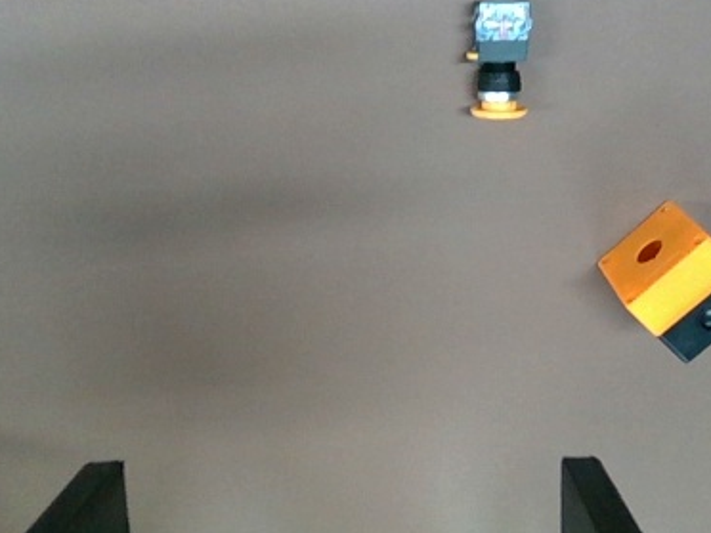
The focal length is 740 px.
**Question:** In this picture, how far from the camera is the point at (241, 463), in cm? Roughly is fine.
**Answer:** 64 centimetres.

**Question:** Need depth of the point at (457, 102) from the camera. Give it in cm. Roughly is fine.
**Answer:** 51 centimetres.

**Question:** how far away is the point at (180, 356) from the camera in this shot
Give it in cm. Roughly is fine.
**Answer:** 60 centimetres.

**Question:** What's the z-distance of the point at (60, 220) from the camera, in cm? Roughly is fine.
**Answer:** 55 centimetres.

**Question:** What is the distance between the camera and the point at (94, 205), in cm? Roughly is fine.
**Answer:** 55 centimetres.

**Question:** distance camera the point at (593, 199)
Give it in cm. Roughly is fine.
**Answer:** 53 centimetres.

